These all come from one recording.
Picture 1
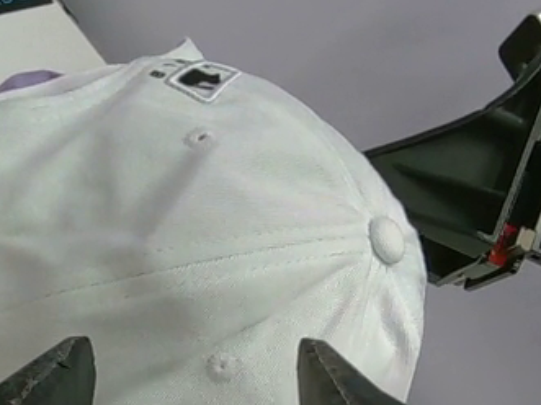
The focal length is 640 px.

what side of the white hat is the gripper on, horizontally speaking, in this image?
right

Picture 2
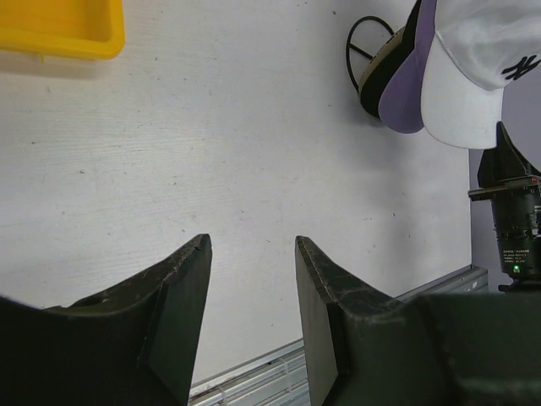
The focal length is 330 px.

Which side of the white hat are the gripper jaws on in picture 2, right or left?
left

